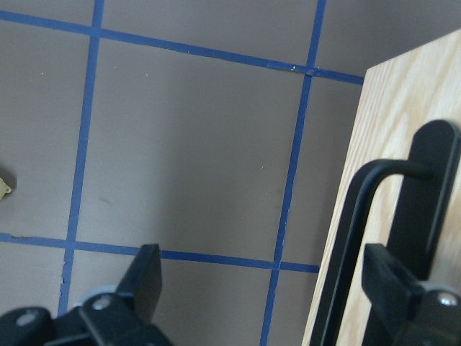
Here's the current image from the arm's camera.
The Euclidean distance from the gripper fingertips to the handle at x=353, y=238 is 4 centimetres.
